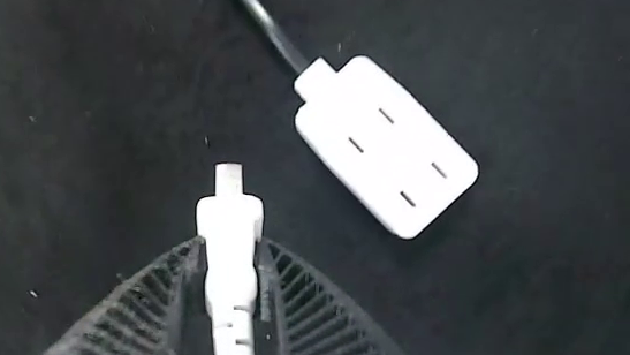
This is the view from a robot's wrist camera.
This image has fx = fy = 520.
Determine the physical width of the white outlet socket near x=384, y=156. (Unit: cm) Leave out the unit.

3.0

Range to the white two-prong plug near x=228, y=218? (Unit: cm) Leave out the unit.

12.7

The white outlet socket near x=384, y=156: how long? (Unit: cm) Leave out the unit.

5.5

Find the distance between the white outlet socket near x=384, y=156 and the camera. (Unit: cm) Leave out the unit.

14.3

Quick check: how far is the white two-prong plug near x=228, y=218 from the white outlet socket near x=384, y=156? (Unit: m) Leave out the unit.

0.048

